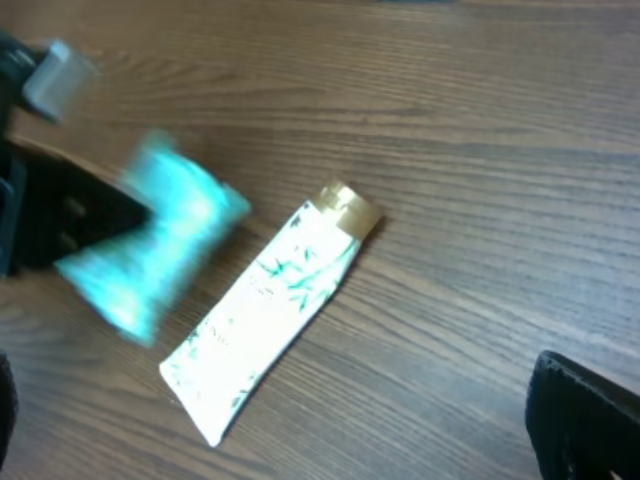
Q: Which side of the gold cap at (356, 214), left or right, should a spoon go if it must sit between the gold cap at (356, 214) and the teal packet at (132, 272) in the picture?
A: Left
Q: Would lifting the teal packet at (132, 272) straight up in the picture leave it on the left side of the image?
A: Yes
